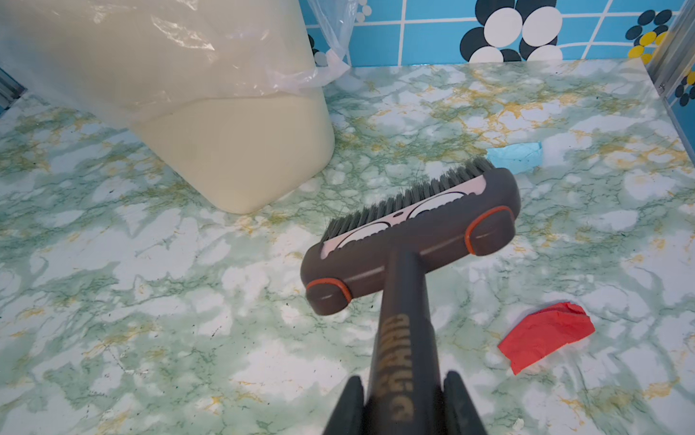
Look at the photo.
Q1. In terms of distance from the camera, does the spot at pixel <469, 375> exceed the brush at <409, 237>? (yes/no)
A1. Yes.

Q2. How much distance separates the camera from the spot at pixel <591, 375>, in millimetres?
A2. 264 millimetres.

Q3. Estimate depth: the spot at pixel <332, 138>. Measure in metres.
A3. 0.436 metres.

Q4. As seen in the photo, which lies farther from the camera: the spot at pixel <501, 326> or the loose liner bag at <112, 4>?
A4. The spot at pixel <501, 326>.

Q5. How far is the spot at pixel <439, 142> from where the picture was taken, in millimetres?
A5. 435 millimetres.

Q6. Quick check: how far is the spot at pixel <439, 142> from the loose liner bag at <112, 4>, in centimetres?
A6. 34.9 centimetres.

